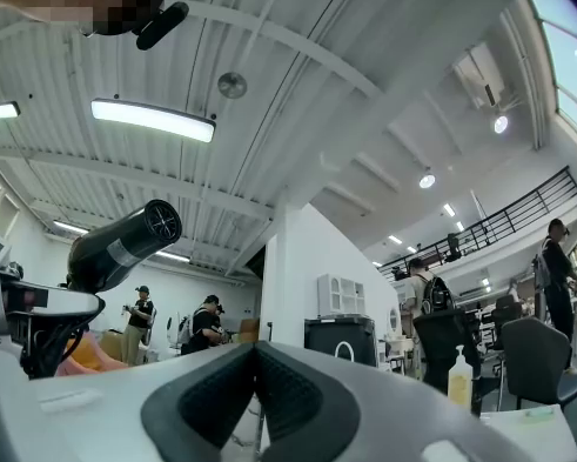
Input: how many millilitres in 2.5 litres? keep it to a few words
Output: 2500 millilitres
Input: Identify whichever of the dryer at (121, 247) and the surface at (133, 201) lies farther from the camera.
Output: I think the surface at (133, 201).
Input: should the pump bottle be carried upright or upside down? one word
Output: Upright
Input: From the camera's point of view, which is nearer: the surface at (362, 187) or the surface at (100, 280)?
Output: That's the surface at (100, 280).
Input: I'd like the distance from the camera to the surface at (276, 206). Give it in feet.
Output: About 8.2 ft from the camera.
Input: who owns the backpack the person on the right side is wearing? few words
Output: Can't tell from a photo
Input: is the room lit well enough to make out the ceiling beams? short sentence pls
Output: Yes, the room is bright and the ceiling beams show up clearly.
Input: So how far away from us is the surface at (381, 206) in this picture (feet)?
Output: Approximately 25.2 ft.
